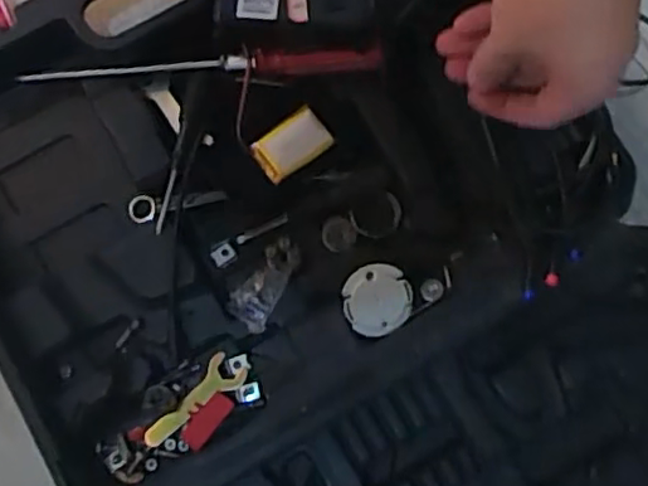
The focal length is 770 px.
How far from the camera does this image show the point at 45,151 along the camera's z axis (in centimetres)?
55.3

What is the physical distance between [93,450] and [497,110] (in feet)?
1.081

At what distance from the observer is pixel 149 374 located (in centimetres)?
51.7

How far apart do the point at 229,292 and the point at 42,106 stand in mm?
194

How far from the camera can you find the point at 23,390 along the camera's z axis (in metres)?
0.483

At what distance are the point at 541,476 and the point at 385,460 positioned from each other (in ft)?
0.325

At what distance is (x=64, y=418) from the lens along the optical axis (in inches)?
19.51

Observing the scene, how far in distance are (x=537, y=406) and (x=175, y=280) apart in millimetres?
250

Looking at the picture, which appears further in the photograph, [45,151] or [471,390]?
[45,151]

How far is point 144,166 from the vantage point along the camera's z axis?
534 mm

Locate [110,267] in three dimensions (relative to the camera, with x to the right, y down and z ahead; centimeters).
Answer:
(-14.3, 1.6, 51.9)

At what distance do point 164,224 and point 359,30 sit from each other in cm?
18.1

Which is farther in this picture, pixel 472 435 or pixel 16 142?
pixel 16 142

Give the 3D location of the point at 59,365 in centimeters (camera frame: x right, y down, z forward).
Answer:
(-17.5, 8.1, 51.3)

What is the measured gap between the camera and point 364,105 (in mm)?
532

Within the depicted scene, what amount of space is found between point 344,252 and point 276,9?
0.165 meters

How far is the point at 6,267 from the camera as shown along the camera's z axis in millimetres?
520

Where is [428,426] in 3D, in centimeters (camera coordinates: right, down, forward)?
(6.7, 11.7, 49.6)

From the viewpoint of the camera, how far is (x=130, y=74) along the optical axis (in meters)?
0.542

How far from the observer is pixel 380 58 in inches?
20.41
